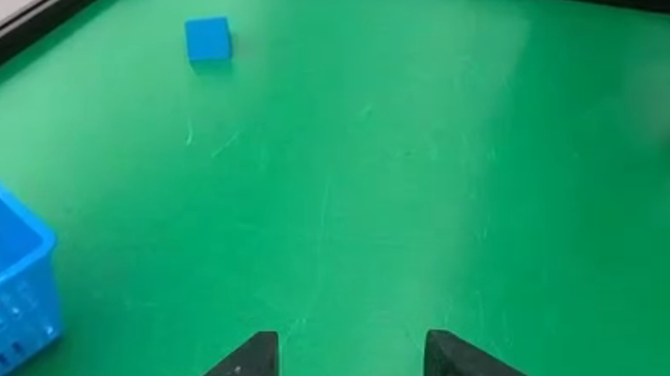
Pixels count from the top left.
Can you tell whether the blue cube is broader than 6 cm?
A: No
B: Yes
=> A
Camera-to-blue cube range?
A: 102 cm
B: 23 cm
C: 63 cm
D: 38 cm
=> D
